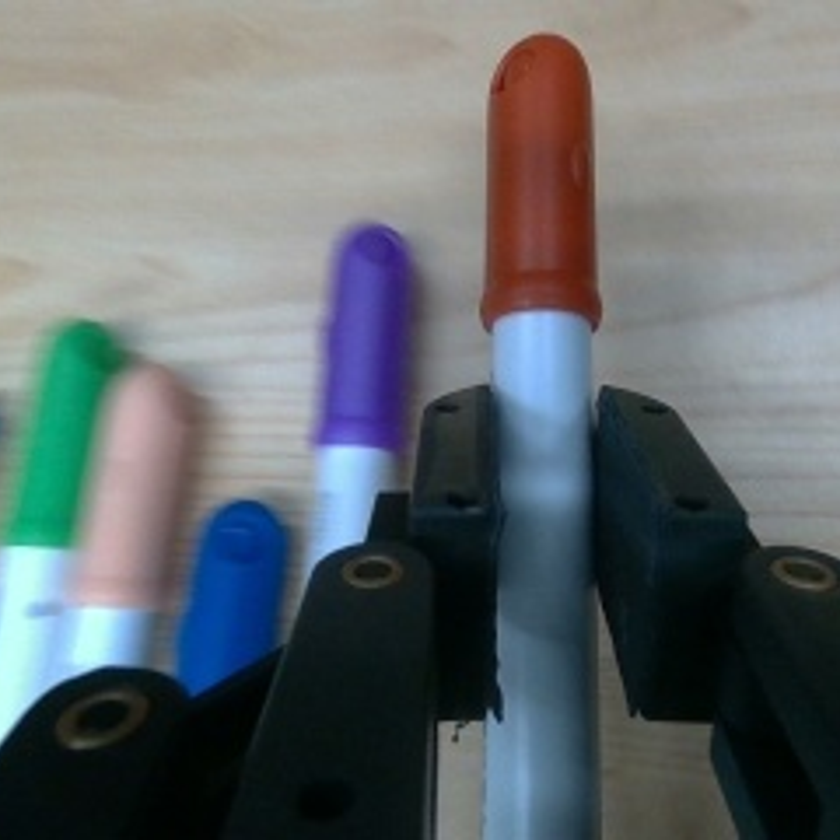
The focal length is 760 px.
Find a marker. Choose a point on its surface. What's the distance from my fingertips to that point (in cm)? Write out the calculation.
Where the fingertips would meet: at (528, 463), depth ≈ 11.2 cm
Marker: at (362, 393), depth ≈ 13.9 cm
Forward = object depth - fingertip depth = 13.9 - 11.2 = 2.7 cm
Right of the fingertips ≈ -2.8 cm
Down from the fingertips ≈ -1.1 cm
Total distance = √(forward² + right² + down²) = √(2.7² + (-2.8)² + (-1.1)²) = 4.0 cm
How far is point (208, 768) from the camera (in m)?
0.06
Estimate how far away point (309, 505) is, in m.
0.15
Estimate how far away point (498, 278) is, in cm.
11.0
